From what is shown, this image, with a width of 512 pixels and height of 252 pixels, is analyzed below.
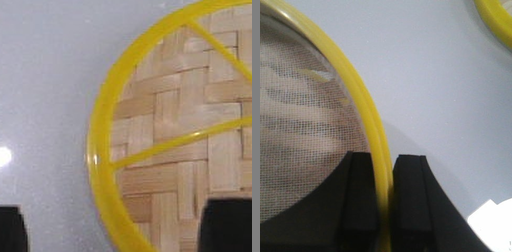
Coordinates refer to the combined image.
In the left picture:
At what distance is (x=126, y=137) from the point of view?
355 mm

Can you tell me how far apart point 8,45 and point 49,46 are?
3.0cm

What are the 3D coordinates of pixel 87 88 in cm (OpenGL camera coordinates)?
(-2.6, 2.5, -40.5)

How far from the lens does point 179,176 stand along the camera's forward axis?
1.089 feet

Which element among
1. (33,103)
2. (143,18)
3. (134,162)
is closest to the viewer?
(134,162)

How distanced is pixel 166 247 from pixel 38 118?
0.126 m

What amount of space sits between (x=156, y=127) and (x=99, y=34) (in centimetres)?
10.6

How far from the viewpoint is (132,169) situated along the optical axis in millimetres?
343

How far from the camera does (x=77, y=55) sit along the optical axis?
0.419 metres

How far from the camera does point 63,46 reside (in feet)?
1.392

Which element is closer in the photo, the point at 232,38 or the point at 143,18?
the point at 232,38

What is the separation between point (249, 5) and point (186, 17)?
0.040 m

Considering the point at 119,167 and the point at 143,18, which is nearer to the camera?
the point at 119,167

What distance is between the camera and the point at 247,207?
4.17 inches

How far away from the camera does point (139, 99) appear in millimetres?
366

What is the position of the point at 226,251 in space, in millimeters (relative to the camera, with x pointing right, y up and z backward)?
(15, -18, -94)

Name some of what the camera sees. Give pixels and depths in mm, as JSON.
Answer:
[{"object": "woven lid", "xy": [234, 82], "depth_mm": 351}]

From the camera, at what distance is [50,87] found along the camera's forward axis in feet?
1.338
